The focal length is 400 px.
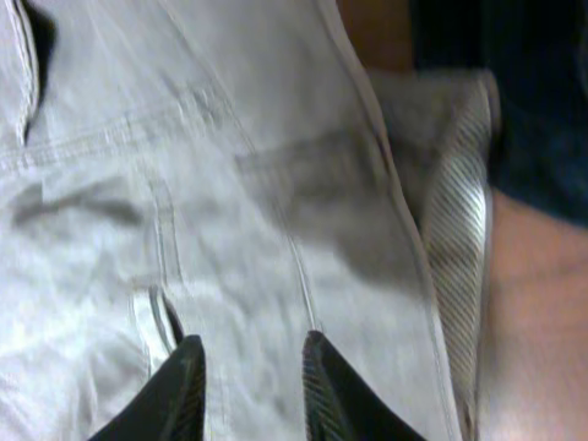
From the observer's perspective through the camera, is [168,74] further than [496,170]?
Yes

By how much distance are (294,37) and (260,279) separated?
0.095 metres

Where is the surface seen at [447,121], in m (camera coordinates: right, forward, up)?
(0.049, 0.133, 0.032)

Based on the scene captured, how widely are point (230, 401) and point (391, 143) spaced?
0.127 m

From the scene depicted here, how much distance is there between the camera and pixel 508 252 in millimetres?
143

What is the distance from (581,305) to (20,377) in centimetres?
26.7

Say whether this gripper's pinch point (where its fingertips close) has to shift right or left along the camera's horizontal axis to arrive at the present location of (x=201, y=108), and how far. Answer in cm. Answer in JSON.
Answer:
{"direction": "left", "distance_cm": 2.8}

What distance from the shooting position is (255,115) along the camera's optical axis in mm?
155

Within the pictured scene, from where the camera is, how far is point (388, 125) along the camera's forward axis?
0.469ft

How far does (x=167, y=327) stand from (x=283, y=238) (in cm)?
7.2

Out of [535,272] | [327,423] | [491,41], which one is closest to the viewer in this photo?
[327,423]

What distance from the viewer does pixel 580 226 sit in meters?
0.129

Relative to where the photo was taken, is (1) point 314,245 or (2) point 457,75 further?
(1) point 314,245

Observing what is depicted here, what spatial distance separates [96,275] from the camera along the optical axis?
0.608ft

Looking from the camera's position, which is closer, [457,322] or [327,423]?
[327,423]

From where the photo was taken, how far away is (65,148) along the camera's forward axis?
0.601 ft

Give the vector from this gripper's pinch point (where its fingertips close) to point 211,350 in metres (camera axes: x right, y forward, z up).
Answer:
(-0.026, 0.079, -0.023)

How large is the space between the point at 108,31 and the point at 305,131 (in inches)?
4.01

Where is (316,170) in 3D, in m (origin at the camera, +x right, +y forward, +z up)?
(0.008, 0.153, 0.019)

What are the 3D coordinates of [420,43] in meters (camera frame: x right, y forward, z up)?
(0.040, 0.131, 0.057)

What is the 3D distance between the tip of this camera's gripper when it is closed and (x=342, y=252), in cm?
6.8

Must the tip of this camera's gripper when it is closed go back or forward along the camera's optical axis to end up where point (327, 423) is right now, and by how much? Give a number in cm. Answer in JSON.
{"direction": "back", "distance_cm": 2.3}

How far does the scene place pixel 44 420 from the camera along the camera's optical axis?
0.209 metres

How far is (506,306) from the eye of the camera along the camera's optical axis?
14.7 cm

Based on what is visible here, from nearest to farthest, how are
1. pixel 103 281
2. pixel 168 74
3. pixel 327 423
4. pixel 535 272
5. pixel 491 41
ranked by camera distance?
1. pixel 327 423
2. pixel 491 41
3. pixel 535 272
4. pixel 168 74
5. pixel 103 281

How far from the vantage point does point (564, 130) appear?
117mm

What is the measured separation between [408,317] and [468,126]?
0.070 metres
